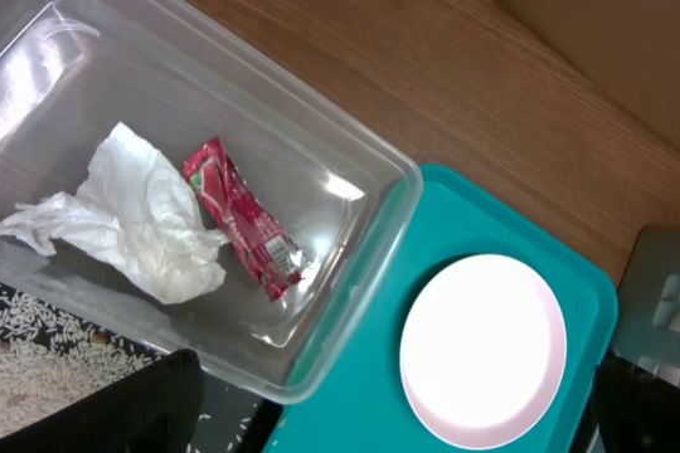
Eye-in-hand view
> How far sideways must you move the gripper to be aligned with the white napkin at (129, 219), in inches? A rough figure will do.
left 8 inches
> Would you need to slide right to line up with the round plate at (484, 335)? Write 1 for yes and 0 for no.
1
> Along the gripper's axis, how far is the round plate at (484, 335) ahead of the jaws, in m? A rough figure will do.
approximately 0.26 meters
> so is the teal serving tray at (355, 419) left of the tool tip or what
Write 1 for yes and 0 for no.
1
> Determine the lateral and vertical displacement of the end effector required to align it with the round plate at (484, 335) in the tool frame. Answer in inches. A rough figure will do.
right 3 inches / down 8 inches
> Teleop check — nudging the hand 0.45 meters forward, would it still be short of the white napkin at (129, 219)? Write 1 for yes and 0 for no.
0
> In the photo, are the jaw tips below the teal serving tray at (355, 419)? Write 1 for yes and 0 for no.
0
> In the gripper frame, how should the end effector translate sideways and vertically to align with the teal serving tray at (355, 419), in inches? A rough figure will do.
left 2 inches / down 10 inches
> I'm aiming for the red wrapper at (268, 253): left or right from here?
left
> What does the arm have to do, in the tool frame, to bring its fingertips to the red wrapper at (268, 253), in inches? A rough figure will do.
left 4 inches / down 3 inches / forward 8 inches
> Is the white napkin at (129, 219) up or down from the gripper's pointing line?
down
